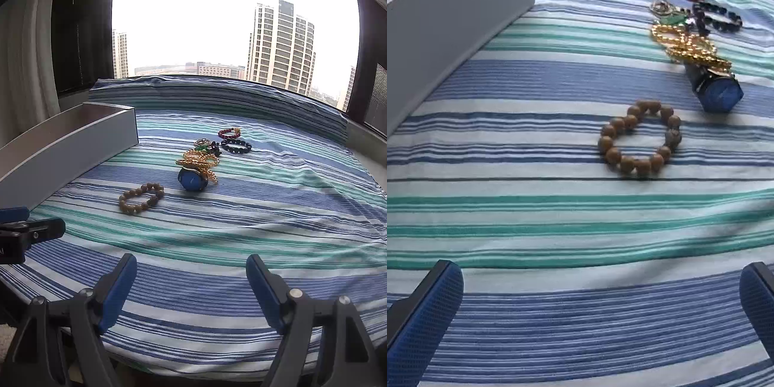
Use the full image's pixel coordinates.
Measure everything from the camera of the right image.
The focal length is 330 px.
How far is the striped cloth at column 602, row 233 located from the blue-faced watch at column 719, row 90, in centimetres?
16.5
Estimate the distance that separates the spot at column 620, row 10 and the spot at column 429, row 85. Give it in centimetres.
24.5
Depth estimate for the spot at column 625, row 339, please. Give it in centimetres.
17.8
